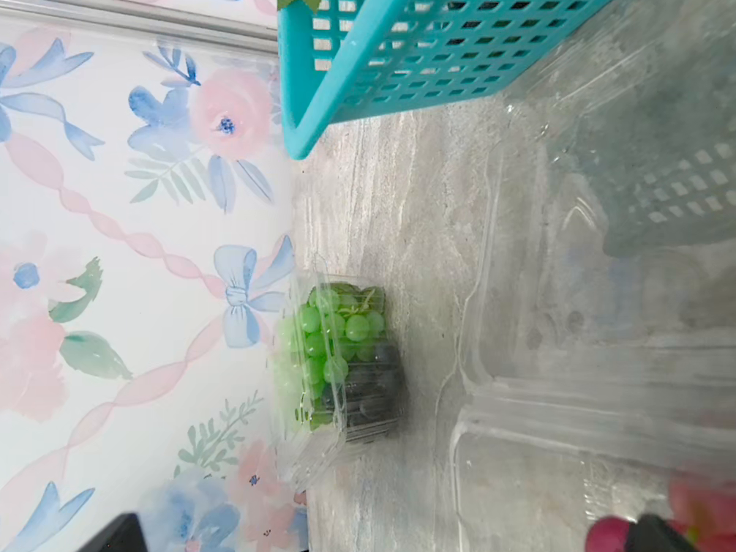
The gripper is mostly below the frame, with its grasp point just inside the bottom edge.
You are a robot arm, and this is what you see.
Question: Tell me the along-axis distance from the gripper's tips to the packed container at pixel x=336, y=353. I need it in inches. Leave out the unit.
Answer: 10.1

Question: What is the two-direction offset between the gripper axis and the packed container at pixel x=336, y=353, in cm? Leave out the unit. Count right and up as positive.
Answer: [-5.8, -14.9]

